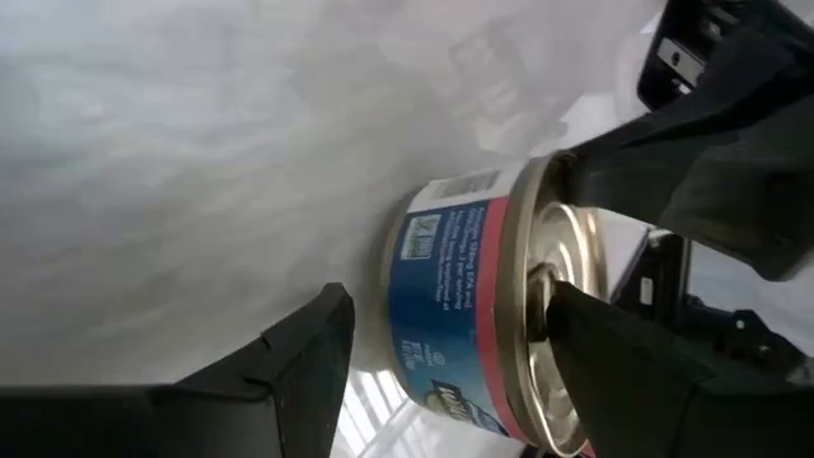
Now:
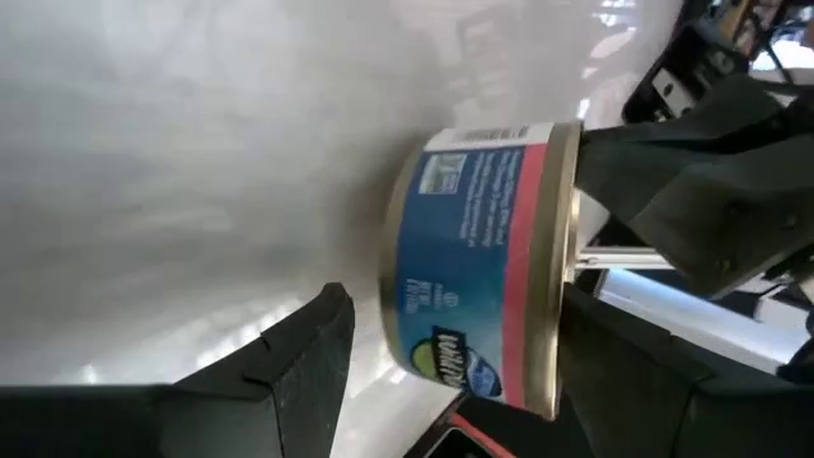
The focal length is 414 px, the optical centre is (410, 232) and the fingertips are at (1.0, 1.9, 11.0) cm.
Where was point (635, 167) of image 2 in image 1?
[639, 171]
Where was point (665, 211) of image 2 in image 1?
[694, 205]
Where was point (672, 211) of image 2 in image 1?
[702, 203]
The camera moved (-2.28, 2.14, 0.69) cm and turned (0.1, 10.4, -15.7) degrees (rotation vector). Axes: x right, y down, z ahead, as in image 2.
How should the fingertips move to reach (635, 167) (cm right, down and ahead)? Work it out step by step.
Match in image 1: (639, 171)
Lens distortion: small
Corrected for the turn = (639, 171) rotated by (-0.1, -10.4, 15.7) degrees = (557, 226)
Parallax in x = 557 - 635 = -78 px
Pixels from centre = 557 - 410 = 147 px
Depth = (focal length * move right - pixels from centre * move ahead) / parallax = (414 * (-2.28) - 147 * 0.69) / (-78) = (-943.92 - 101.43) / (-78) = -1045.35 / (-78) = 13.4 cm
Right of the camera = (x - centre x) * depth / focal length = (635 - 410) * 13.4 / 414 = 7.3 cm
Down from the camera = (y - centre y) * depth / focal length = (167 - 232) * 13.4 / 414 = -2.1 cm
Offset = (right, down, depth) - fingertips = (7.3, -2.1, 13.4) - (1.0, 1.9, 11.0) = (6.3, -4.0, 2.4) cm
Is that point where the fingertips would close? no
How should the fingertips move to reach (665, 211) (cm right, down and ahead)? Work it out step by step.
Match in image 1: (694, 205)
Lens distortion: small
Corrected for the turn = (694, 205) rotated by (-0.1, -10.4, 15.7) degrees = (593, 269)
Parallax in x = 593 - 665 = -72 px
Pixels from centre = 593 - 410 = 183 px
Depth = (focal length * move right - pixels from centre * move ahead) / parallax = (414 * (-2.28) - 183 * 0.69) / (-72) = (-943.92 - 126.27) / (-72) = -1070.19 / (-72) = 14.9 cm
Right of the camera = (x - centre x) * depth / focal length = (665 - 410) * 14.9 / 414 = 9.2 cm
Down from the camera = (y - centre y) * depth / focal length = (211 - 232) * 14.9 / 414 = -0.8 cm
Offset = (right, down, depth) - fingertips = (9.2, -0.8, 14.9) - (1.0, 1.9, 11.0) = (8.2, -2.7, 3.9) cm
Is that point where the fingertips would close? no
